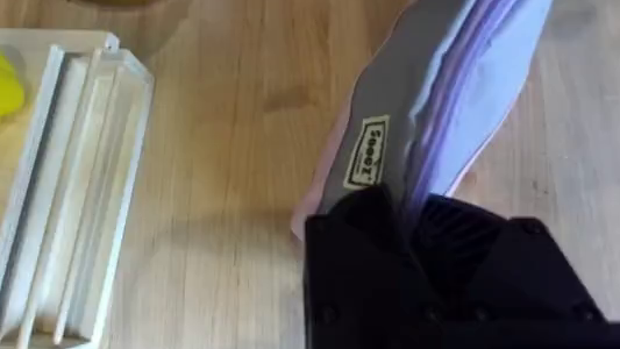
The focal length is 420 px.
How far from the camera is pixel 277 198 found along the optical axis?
273mm

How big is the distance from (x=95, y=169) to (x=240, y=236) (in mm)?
101

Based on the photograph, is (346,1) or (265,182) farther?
(346,1)

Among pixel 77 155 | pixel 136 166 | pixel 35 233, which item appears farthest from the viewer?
pixel 136 166

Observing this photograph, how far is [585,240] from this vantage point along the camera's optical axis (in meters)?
0.261

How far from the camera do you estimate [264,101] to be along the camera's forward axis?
0.945ft

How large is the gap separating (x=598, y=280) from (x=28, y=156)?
33.3 cm

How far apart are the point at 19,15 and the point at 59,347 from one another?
24.4 centimetres

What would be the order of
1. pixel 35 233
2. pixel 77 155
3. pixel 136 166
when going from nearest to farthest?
pixel 35 233
pixel 77 155
pixel 136 166

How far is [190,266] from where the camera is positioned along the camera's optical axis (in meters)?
0.266

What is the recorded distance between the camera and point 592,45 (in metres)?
0.288

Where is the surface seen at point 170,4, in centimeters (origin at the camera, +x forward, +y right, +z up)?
(30.8, -10.2, 12.5)

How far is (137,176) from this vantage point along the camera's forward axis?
28.1cm

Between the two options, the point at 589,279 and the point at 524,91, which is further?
the point at 524,91

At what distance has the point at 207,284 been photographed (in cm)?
26.4

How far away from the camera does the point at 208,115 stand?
288 mm

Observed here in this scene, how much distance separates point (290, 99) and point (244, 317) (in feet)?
0.472

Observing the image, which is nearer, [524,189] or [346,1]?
[524,189]

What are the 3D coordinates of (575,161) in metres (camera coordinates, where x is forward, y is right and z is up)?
(0.271, 0.166, 0.008)

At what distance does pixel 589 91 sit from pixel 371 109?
0.163 meters

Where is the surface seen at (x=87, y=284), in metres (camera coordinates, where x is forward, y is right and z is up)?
(0.258, -0.138, -0.068)

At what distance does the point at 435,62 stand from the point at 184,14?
7.78 inches

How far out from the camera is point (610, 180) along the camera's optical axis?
268 mm
